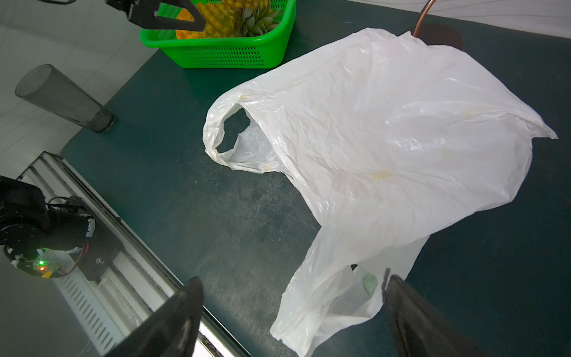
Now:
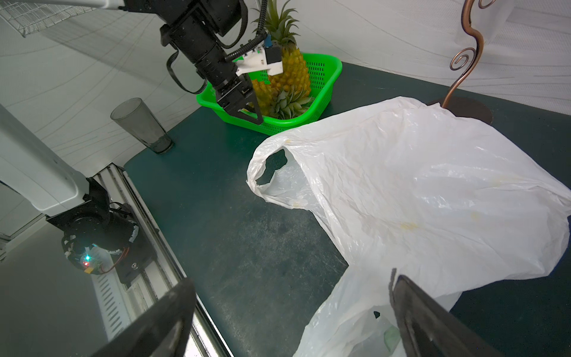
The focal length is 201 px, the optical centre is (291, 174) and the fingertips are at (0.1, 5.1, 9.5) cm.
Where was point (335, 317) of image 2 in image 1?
[310, 281]
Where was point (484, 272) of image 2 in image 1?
[455, 210]
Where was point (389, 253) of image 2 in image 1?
[361, 208]
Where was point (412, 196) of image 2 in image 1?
[384, 141]
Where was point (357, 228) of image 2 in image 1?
[327, 186]
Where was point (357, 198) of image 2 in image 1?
[326, 153]
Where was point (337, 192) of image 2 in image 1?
[303, 150]
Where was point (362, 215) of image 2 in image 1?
[332, 170]
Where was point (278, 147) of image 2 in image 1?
[233, 106]
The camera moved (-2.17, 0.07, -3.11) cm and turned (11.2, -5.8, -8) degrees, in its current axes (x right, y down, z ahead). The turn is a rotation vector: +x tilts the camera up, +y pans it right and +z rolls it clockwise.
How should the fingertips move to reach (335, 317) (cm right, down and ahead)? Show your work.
Same point in image 1: (310, 281)
Lens distortion: small, but non-square pixels can throw off triangulation
Estimated depth: about 19.4 cm
Right of the camera: about 4.2 cm
Down from the camera: about 12.9 cm
Offset = (right, down, depth) - fingertips = (4.2, 12.9, 19.4) - (0.1, 5.1, 9.5) = (4.1, 7.8, 9.9) cm
Between the fingers? no
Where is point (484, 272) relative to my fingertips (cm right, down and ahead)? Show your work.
Same point in image 1: (455, 210)
Lens distortion: small, but non-square pixels can throw off triangulation
Estimated depth: about 20.0 cm
Right of the camera: about 19.2 cm
Down from the camera: about 9.2 cm
Offset = (right, down, depth) - fingertips = (19.2, 9.2, 20.0) - (0.1, 5.1, 9.5) = (19.1, 4.1, 10.5) cm
Between the fingers? no
